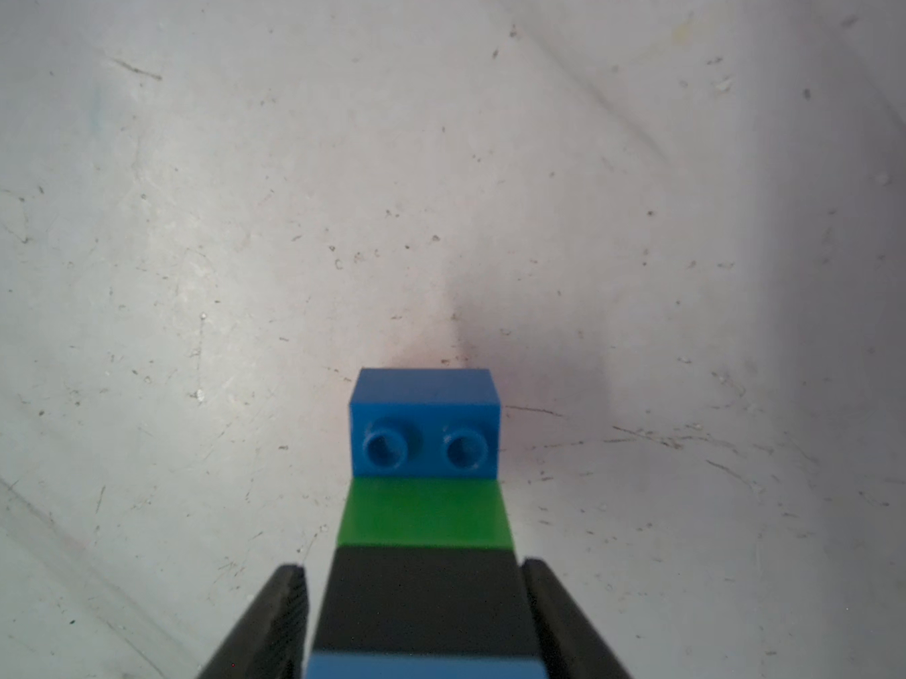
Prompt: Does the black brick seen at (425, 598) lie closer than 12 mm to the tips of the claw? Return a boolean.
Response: false

